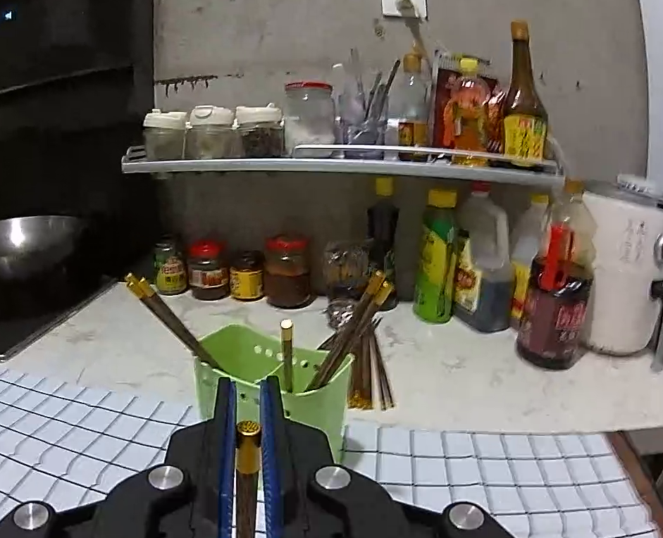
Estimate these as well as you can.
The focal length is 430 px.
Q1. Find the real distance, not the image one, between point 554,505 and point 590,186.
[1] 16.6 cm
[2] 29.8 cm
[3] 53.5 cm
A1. [3]

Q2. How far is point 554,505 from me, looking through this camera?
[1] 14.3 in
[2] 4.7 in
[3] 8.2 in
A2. [1]

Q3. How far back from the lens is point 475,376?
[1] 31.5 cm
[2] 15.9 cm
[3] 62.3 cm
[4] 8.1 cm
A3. [3]

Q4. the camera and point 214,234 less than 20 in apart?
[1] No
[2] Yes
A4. [1]

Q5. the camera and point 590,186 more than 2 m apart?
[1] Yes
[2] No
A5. [2]

